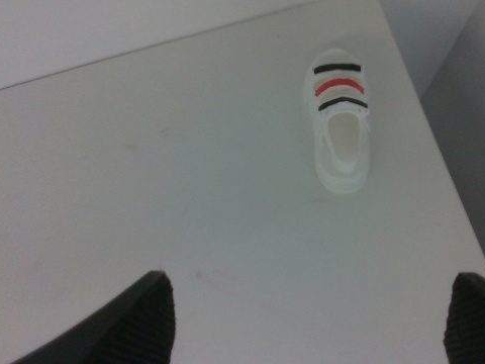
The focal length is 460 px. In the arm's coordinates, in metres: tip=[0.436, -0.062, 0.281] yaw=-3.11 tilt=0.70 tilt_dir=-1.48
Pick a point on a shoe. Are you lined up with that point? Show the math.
Shoe: at (341, 125)
Going straight down, the gripper lands at: (313, 335)
Error right in the picture ~ 0.030 m
Error up in the picture ~ 0.175 m
Picture right, in the arm's axes = (cos(yaw), sin(yaw)) = (cos(-3.11), sin(-3.11)) = (-1.000, -0.032)
Picture up, in the arm's axes = (-sin(yaw), cos(yaw)) = (0.032, -1.000)
Move = error right * picture right + error up * picture up = 0.030 * (-1.000, -0.032) + 0.175 * (0.032, -1.000) = (-0.024, -0.176) m
New position = tip + move = (0.436, -0.062) + (-0.024, -0.176) = (0.412, -0.238) m
Distance to move = sqrt((-0.024)**2 + (-0.176)**2) = 0.178 m
Lined up (within 0.02 m)? 0.178 >= 0.02, so no
